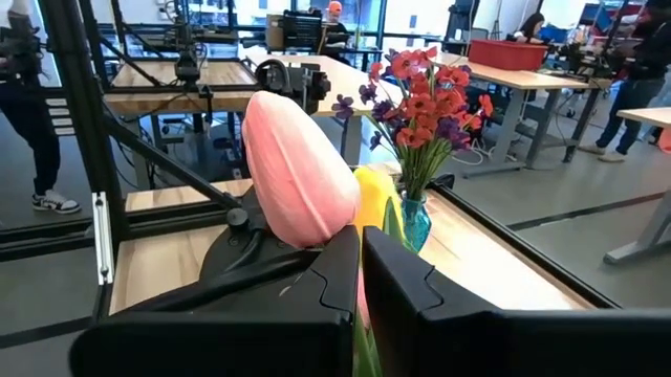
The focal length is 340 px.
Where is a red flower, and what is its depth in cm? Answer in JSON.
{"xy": [420, 104], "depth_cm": 44.5}
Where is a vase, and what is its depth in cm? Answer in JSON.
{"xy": [415, 215], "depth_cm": 60.0}
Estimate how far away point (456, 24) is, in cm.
401.4
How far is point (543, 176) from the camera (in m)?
3.115
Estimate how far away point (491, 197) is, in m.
2.697
